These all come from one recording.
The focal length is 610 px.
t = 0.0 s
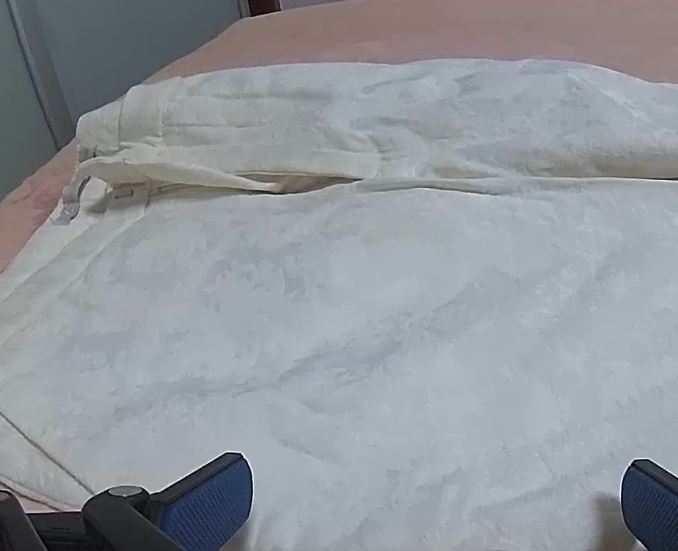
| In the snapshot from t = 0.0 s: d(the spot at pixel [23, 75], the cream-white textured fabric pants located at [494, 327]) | 88.1 centimeters. |
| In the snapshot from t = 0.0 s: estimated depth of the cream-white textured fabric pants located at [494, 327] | 21.4 centimeters. |
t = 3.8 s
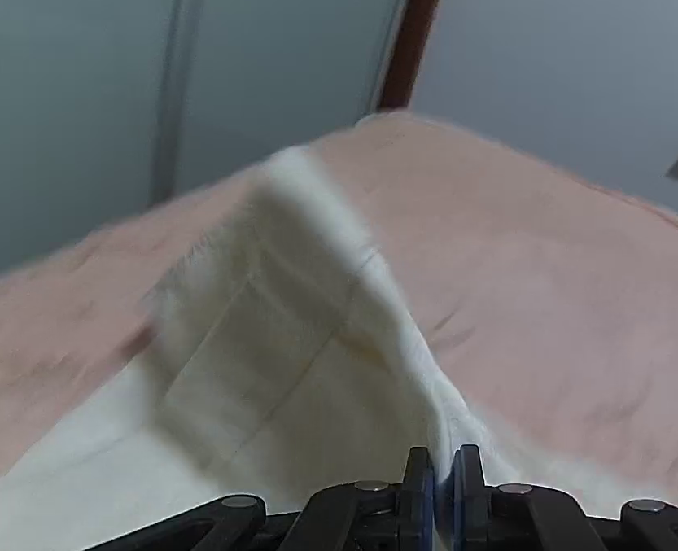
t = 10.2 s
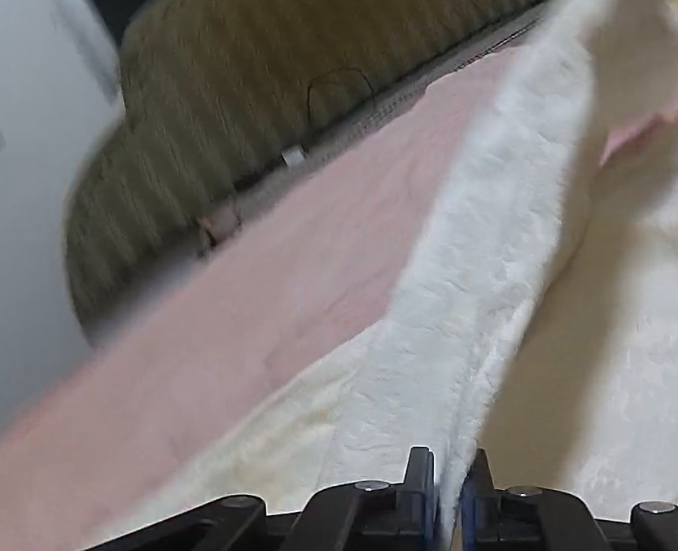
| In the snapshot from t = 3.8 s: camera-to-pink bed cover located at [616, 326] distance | 41.2 centimeters. |
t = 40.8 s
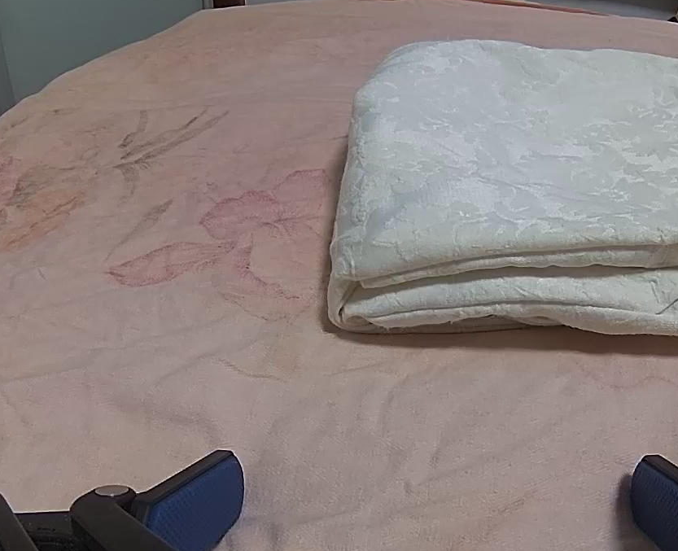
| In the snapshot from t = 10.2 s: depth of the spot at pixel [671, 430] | 15.1 centimeters. |
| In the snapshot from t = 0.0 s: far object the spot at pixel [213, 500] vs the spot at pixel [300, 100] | The spot at pixel [300, 100]. |
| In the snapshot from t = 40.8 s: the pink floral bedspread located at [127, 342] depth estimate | 19.8 centimeters. |
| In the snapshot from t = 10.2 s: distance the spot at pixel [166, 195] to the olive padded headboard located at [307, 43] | 52.2 centimeters. |
